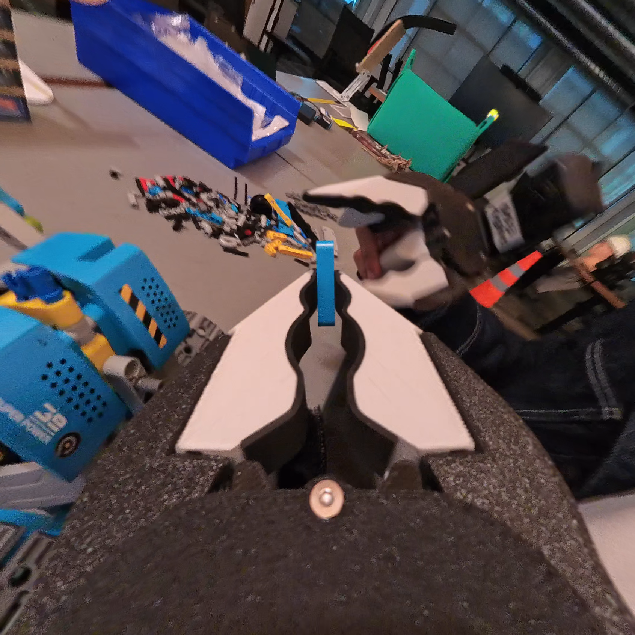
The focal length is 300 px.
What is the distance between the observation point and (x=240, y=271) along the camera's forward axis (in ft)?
1.175

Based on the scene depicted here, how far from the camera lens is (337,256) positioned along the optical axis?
0.488m

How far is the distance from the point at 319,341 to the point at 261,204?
8.50 inches

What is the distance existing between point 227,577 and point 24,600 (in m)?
0.111

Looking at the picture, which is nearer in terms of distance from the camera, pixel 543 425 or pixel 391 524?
pixel 391 524

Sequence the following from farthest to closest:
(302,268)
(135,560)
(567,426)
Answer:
(302,268) > (567,426) > (135,560)

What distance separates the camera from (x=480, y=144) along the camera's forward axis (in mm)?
4494

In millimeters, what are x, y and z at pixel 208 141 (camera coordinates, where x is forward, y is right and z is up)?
(464, -169, 278)

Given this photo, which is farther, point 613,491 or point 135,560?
point 613,491

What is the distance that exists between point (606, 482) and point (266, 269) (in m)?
0.364

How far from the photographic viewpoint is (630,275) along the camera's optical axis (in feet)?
8.680

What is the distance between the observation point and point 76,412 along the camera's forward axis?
0.090 metres

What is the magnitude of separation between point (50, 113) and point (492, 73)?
635.7cm

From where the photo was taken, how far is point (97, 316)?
0.100 meters

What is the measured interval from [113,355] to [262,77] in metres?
0.645

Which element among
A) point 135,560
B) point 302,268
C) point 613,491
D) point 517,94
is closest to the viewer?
point 135,560

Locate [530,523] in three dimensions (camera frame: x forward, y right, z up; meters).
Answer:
(0.052, 0.037, -0.035)

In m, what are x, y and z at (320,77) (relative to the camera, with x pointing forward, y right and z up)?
(2.862, 0.029, 2.391)

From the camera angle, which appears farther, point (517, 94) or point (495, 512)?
point (517, 94)

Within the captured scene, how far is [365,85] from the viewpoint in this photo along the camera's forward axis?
117.88 inches

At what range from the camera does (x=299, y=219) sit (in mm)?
483

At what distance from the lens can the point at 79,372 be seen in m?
0.091

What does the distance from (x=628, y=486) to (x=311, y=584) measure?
0.907 feet
